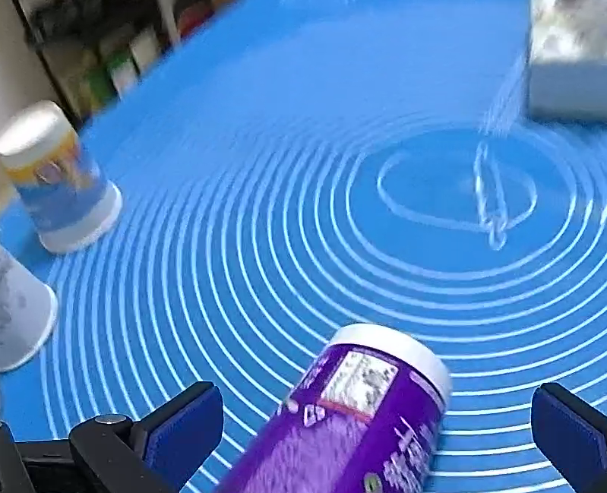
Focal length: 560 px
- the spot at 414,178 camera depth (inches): 13.7
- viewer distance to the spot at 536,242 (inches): 11.4
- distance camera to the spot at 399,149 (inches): 14.5
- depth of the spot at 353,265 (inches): 12.3
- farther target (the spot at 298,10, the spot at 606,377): spot at 298,10
